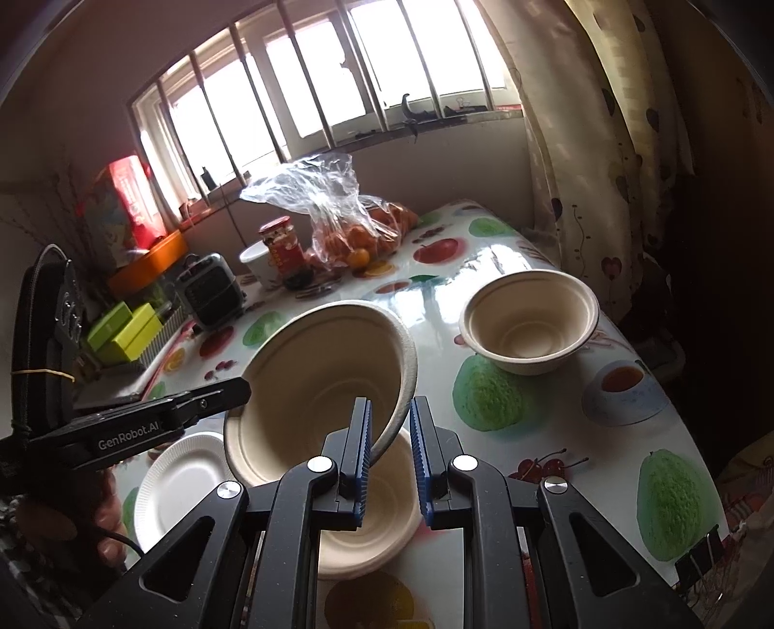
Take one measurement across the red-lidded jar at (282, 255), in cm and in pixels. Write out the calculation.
Actual size ~ 5.9 cm
Edge pixels: (272, 261), (301, 247)
Size in the image = sqrt((301 - 272)**2 + (261 - 247)**2) = 32 px
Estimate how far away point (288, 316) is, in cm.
48.2
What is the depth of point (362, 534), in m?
0.185
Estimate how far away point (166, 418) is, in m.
0.106
